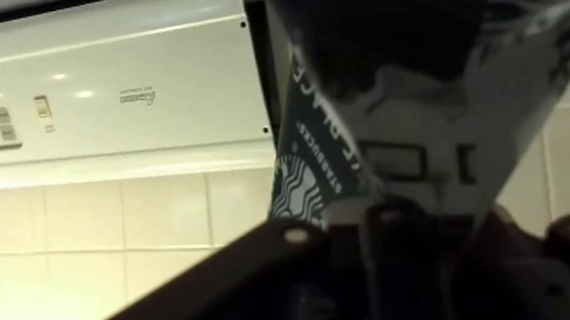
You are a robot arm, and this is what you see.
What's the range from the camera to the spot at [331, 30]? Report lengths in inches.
About 3.9 in.
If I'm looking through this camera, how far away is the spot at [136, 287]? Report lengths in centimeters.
About 71.3 cm.
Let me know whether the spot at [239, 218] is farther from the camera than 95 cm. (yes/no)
No.
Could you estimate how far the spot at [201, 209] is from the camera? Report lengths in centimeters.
About 68.2 cm.
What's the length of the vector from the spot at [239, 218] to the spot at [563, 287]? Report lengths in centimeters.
About 57.5 cm.
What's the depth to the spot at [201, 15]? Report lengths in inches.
About 20.8 in.
